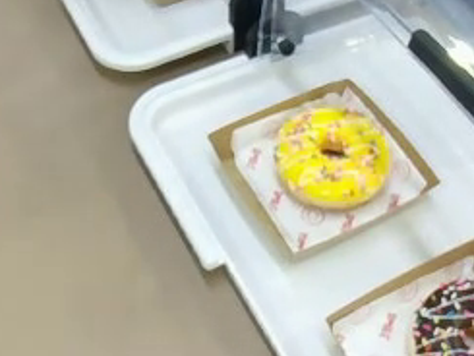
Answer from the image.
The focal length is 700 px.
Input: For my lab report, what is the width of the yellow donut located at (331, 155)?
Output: Approximately 9cm.
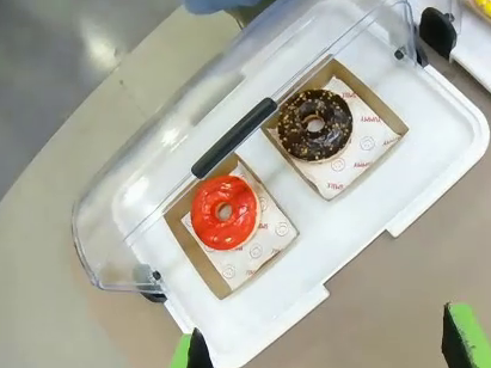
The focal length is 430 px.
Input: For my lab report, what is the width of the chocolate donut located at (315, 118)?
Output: Approximately 9cm.
